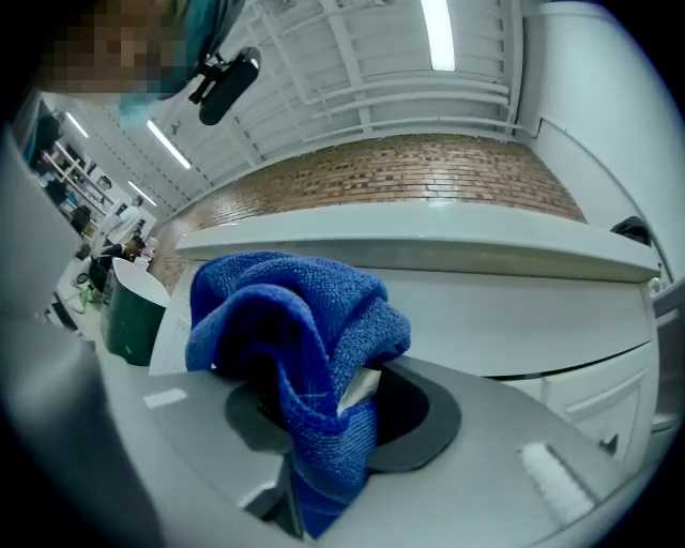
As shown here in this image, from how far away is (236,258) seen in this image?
78 millimetres

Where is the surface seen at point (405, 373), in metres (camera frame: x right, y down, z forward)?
(0.029, 0.050, 0.069)

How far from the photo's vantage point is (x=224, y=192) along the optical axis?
2.009 m

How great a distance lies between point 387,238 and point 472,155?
1448 millimetres

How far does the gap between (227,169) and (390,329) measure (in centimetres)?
340.4

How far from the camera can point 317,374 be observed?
0.215 ft

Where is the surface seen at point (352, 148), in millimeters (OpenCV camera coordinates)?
(68, -1173, 1315)

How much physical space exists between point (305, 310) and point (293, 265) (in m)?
0.022

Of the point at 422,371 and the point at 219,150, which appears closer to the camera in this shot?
the point at 422,371

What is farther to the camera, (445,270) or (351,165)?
(351,165)

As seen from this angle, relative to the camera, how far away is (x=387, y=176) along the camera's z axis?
0.958 metres

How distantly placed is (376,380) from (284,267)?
7.9cm

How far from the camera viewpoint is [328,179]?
1.139m

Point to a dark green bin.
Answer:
(135, 315)

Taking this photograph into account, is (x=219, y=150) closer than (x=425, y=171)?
No

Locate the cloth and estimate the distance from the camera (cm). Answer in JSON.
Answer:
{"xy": [301, 332], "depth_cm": 6.8}

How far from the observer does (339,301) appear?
0.072 m

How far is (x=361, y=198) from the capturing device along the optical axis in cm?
91.7

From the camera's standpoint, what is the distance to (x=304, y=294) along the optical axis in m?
0.074
